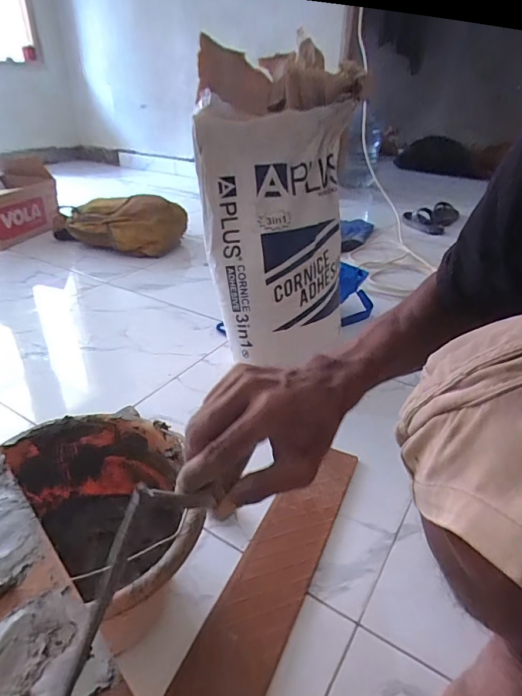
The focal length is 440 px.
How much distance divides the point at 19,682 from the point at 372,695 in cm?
35.4

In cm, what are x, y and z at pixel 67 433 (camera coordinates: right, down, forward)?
(-23.2, 10.3, 52.9)

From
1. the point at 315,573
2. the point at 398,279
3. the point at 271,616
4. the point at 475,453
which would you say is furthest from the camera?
the point at 398,279

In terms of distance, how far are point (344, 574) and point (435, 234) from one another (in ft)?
4.97

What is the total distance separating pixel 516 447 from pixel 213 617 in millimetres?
439

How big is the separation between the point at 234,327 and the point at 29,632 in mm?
616

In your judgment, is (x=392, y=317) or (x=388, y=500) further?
(x=388, y=500)

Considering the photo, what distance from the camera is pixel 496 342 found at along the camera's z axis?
20.0 cm

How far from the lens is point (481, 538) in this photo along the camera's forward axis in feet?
0.54

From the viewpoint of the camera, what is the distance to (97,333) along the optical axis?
3.454 feet

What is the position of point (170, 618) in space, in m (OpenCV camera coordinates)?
(-0.103, 0.307, 0.502)

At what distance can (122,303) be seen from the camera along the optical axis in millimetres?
1206

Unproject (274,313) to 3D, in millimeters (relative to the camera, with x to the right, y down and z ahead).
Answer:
(25, -64, 820)

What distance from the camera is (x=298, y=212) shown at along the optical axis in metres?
0.79

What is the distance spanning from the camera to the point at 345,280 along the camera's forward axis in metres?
1.10

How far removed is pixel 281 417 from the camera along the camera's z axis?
0.30 metres

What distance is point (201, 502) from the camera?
299 mm

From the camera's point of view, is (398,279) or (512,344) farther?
(398,279)

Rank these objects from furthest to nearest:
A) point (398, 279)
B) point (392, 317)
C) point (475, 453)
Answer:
point (398, 279), point (392, 317), point (475, 453)

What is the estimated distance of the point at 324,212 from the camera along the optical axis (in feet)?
2.65

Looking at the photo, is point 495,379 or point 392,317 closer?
point 495,379

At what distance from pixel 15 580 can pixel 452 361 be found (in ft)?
1.10

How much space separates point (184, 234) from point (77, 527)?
1296mm
